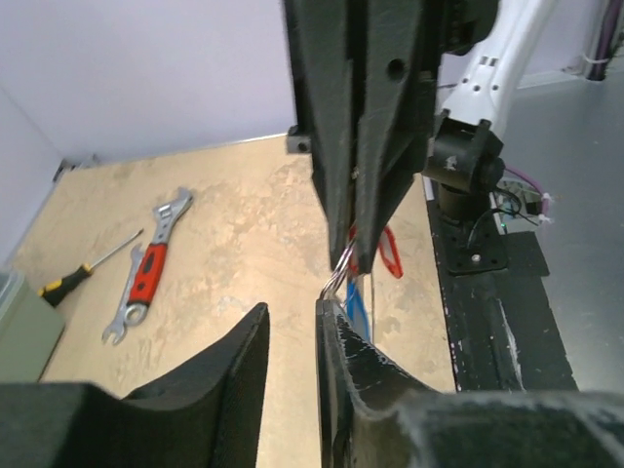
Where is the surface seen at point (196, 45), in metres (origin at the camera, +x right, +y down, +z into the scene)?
(-0.194, -0.316, 0.707)

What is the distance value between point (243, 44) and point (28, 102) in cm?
45.7

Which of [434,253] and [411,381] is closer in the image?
[411,381]

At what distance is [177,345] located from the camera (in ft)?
1.783

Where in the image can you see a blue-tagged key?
(356, 310)

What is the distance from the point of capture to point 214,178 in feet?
2.439

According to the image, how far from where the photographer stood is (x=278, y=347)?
0.509m

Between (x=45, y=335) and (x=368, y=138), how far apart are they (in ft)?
1.899

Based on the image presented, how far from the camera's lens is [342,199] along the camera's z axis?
170 millimetres

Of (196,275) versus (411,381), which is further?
(196,275)

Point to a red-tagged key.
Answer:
(389,252)

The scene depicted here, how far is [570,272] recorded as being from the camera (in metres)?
0.475

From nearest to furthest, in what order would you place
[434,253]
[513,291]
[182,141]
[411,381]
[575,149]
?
[411,381] → [513,291] → [434,253] → [575,149] → [182,141]

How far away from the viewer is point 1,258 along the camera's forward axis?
75.3 cm

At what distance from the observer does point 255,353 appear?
0.110 m

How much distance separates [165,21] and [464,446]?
2.560 ft

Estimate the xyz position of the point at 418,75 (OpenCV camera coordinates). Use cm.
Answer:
(4.9, -7.2, 19.1)

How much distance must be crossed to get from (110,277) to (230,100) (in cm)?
37.8

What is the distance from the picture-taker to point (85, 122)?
84.9cm
